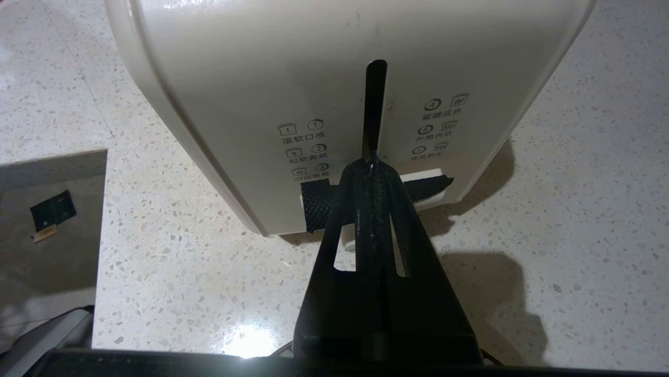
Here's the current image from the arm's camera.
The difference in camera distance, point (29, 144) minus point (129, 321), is 5 cm.
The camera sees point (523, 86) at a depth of 10 cm.
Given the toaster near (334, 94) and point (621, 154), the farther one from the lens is point (621, 154).
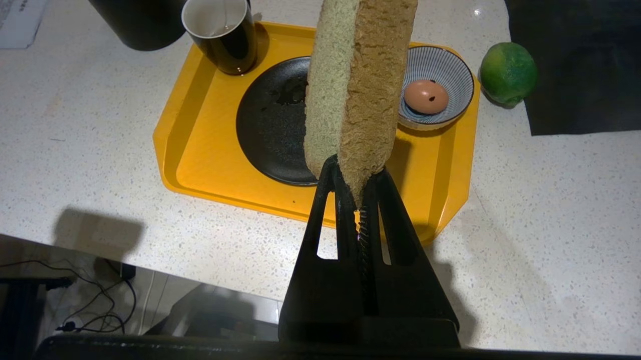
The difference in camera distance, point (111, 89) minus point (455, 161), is 12 cm.
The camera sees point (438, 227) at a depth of 40 cm.
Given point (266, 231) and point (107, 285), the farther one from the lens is point (107, 285).
